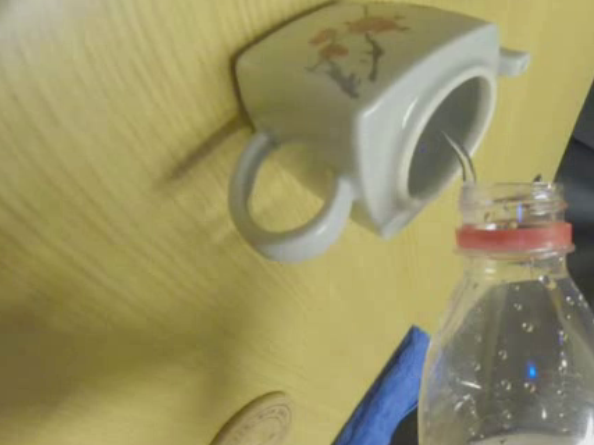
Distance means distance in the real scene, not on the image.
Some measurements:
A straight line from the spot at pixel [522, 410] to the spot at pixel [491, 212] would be 5.3cm long.
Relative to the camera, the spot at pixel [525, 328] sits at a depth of 8.9cm.
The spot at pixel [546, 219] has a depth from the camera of 9.3cm.
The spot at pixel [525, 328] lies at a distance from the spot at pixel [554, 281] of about 1.5cm.
